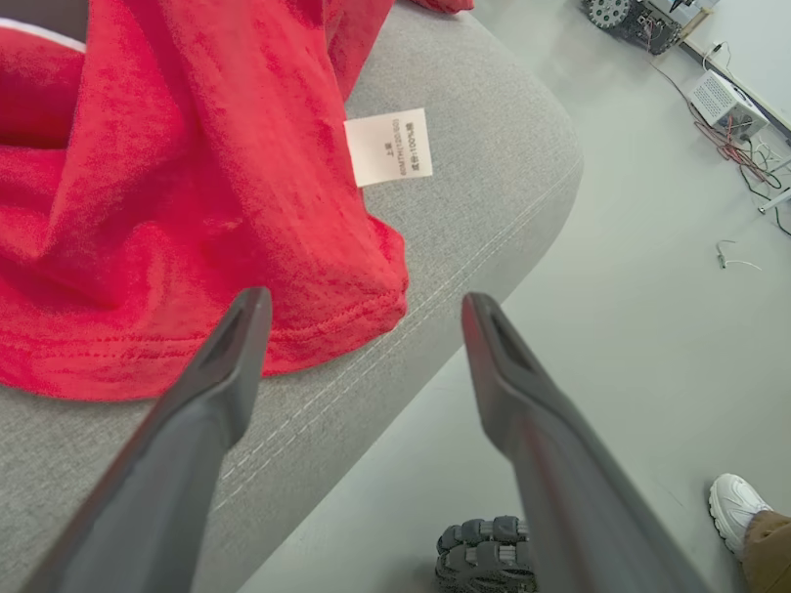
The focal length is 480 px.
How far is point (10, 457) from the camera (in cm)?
11.7
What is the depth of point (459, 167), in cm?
29.6
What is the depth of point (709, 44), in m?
2.12
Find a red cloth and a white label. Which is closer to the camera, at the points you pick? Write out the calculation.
Red cloth: at (24, 199), depth ≈ 13.6 cm
White label: at (389, 148), depth ≈ 18.1 cm
Comparison: 13.6 < 18.1
Answer: red cloth
